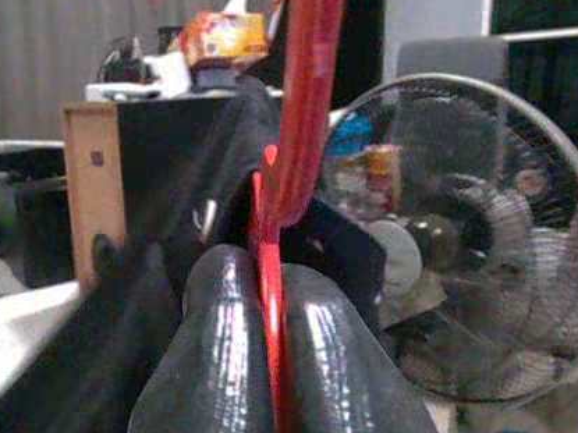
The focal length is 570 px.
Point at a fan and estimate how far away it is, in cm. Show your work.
Position in the image: (483, 208)
Edge pixels: (400, 79), (552, 384)
Apparent size = sqrt((552 - 400)^2 + (384 - 79)^2) = 341 px
Physical size: about 39.7 cm
Depth = focal length * physical size / apparent size = 570 * 39.7 / 341 = 66.4 cm
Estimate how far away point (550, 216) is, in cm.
61.8
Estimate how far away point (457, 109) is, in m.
0.659
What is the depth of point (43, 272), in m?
1.054
